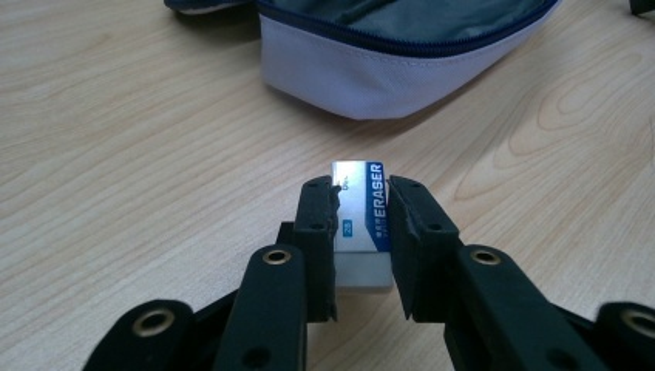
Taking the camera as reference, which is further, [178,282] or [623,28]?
[623,28]

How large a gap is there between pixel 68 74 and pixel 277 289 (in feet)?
0.670

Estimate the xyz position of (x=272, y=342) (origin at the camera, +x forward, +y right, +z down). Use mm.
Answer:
(50, -8, 23)

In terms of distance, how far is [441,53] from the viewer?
5.02 inches

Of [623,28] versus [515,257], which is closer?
[515,257]

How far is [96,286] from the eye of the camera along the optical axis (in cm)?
11.7

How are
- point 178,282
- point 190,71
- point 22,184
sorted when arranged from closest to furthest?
point 178,282, point 22,184, point 190,71

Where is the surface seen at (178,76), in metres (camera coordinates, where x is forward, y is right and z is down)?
(0.192, -0.085, -0.062)

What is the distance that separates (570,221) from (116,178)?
199 mm

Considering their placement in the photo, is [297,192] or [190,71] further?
[190,71]

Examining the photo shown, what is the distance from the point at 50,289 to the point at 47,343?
0.062ft

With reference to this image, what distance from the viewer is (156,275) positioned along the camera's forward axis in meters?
0.121

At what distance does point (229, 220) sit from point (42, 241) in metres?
0.070

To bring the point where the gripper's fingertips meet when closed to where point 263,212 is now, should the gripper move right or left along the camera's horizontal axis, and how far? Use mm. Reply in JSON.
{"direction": "left", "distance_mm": 37}

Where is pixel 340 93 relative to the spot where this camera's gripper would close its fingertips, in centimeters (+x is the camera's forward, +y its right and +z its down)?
(3.2, -0.4, -4.6)

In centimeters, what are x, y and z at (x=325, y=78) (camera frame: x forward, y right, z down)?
(14.6, 0.0, -4.7)

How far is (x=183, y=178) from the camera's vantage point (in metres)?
0.148

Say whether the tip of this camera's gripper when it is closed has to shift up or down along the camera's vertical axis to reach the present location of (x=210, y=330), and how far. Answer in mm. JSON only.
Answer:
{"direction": "down", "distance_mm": 21}

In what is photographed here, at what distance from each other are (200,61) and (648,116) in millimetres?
264

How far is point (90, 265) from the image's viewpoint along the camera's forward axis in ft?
0.400

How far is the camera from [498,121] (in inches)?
7.16

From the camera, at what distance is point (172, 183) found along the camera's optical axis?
0.146m

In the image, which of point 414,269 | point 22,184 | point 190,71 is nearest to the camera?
point 414,269

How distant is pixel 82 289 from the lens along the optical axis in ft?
0.382

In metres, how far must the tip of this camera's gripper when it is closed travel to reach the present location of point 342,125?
0.071

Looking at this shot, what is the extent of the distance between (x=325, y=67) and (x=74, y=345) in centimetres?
13.5

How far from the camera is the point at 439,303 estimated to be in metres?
0.077
